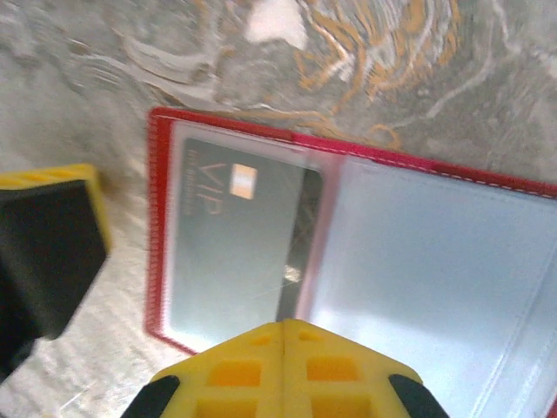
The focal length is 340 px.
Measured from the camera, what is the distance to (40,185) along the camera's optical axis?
4.35 inches

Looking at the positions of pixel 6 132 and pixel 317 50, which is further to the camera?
pixel 6 132

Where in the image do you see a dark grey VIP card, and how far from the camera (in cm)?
(244, 236), 13.1 cm

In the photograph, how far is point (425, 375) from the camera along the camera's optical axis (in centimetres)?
11.3

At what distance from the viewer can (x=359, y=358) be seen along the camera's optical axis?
2.75 inches

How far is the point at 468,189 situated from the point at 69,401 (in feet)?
0.852

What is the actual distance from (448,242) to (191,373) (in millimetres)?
80

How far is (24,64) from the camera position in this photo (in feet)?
0.533

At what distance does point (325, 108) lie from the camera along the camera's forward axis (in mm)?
108

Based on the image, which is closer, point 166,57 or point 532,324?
point 532,324

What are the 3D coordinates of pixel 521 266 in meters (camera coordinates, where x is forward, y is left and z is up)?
(0.095, -0.068, -0.016)

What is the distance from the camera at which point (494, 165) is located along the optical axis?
92 millimetres

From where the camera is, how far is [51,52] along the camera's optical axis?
0.153 meters

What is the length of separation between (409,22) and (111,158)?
0.129 metres

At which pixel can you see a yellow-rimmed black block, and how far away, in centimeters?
(43, 245), 10.8 centimeters

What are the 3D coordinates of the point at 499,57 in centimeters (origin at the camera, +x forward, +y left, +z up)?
(8.6, -5.6, 3.9)

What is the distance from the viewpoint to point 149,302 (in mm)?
163

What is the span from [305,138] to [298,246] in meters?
0.038

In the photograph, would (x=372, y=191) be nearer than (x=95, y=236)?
Yes
